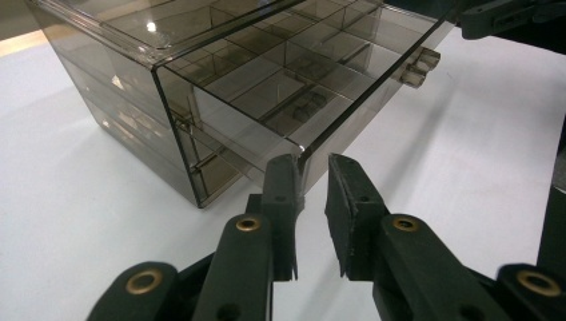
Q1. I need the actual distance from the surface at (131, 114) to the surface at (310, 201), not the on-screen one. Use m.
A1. 0.126 m

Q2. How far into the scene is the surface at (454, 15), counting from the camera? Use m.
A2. 0.223 m

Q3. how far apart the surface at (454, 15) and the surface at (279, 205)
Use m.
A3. 0.236 m

